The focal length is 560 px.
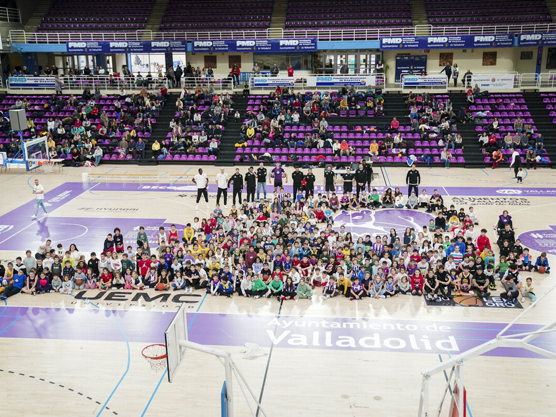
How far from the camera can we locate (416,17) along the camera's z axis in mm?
41493

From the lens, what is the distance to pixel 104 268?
53.4 feet

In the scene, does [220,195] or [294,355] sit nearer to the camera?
[294,355]

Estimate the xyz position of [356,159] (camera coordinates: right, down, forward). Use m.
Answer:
(4.49, -2.84, 32.23)

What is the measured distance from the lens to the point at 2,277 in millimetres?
15841

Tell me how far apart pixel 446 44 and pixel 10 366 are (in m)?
34.5

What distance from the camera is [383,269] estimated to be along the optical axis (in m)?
15.8

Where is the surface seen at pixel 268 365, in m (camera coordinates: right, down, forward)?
(-0.20, 3.35, 11.95)

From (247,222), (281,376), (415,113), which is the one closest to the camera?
(281,376)

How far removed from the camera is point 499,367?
11.7m

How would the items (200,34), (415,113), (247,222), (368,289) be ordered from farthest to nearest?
(200,34)
(415,113)
(247,222)
(368,289)

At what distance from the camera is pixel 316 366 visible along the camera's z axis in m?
11.9

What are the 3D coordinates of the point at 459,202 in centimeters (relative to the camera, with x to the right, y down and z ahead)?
(787, -27, 2439)

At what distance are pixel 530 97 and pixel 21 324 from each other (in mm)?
33967

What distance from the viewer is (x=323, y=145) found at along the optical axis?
33274mm

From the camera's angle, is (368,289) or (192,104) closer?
(368,289)

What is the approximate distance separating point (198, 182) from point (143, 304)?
29.5 feet

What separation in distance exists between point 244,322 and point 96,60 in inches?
1472

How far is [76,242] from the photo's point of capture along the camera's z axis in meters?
19.9

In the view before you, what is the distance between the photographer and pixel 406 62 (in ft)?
136

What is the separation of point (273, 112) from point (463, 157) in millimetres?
12019

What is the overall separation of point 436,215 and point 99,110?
24.8m
